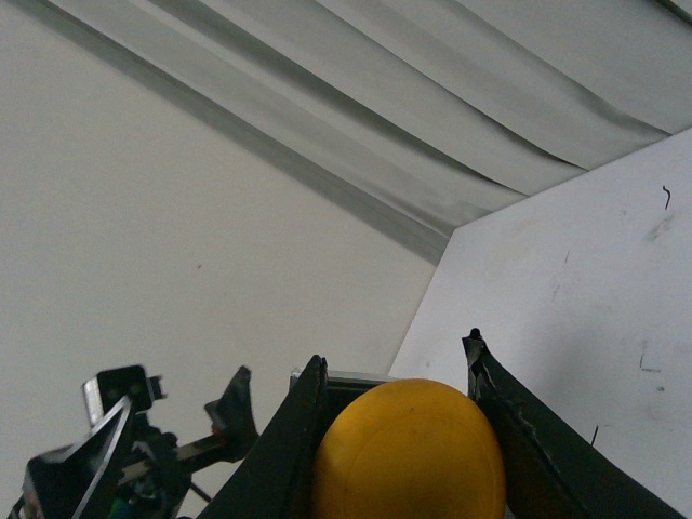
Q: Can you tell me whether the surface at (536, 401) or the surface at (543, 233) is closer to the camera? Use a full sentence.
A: When the surface at (536, 401) and the surface at (543, 233) are compared by distance to the camera, the closer is the surface at (536, 401).
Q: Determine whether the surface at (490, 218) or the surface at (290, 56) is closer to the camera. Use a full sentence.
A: Between the surface at (490, 218) and the surface at (290, 56), the lens is nearest to the surface at (290, 56).
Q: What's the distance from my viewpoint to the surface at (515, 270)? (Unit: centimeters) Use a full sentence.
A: Measured from the camera, the surface at (515, 270) is 63.3 cm away.
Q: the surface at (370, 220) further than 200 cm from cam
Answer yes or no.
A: No.
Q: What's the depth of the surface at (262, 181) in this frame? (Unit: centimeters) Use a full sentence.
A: The depth at the surface at (262, 181) is 84.8 cm.
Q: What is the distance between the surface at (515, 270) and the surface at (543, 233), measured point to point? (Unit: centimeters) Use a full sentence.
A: distance from the surface at (515, 270) to the surface at (543, 233) is roughly 6.7 cm
